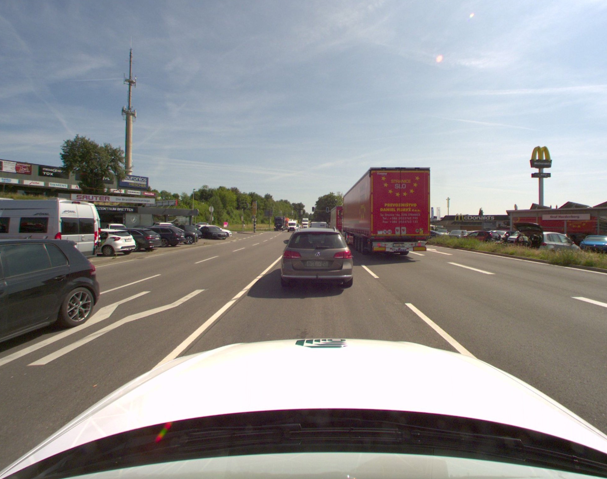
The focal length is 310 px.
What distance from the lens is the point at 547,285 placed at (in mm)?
7366

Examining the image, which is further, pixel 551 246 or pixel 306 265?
pixel 551 246

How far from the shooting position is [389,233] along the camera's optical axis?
12.9 meters

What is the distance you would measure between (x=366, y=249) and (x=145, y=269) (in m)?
9.76

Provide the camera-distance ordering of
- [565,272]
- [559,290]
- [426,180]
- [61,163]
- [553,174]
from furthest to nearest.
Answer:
[61,163], [553,174], [426,180], [565,272], [559,290]

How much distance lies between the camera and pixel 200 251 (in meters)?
19.4

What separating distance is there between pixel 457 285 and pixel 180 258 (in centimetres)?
1304

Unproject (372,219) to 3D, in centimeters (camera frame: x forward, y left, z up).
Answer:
(1284, -294, 85)

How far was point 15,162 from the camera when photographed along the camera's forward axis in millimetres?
62036

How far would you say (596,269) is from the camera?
9496 mm

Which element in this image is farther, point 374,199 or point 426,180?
point 426,180

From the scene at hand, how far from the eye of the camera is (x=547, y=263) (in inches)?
443

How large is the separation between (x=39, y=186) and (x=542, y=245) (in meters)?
82.1

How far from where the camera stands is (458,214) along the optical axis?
53.4 metres

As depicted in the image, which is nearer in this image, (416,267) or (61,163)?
(416,267)

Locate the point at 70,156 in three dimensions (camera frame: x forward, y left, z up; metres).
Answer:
(52.21, 38.75, 13.76)

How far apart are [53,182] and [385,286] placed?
270ft

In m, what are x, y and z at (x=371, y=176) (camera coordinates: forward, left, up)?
(12.39, -2.81, 2.60)

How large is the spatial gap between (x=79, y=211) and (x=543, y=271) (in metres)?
17.3

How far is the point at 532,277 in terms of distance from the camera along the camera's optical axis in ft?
28.0

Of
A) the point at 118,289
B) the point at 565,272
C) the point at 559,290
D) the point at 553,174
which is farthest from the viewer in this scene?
the point at 553,174

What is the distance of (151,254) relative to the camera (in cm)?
1770

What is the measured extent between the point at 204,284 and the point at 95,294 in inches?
115
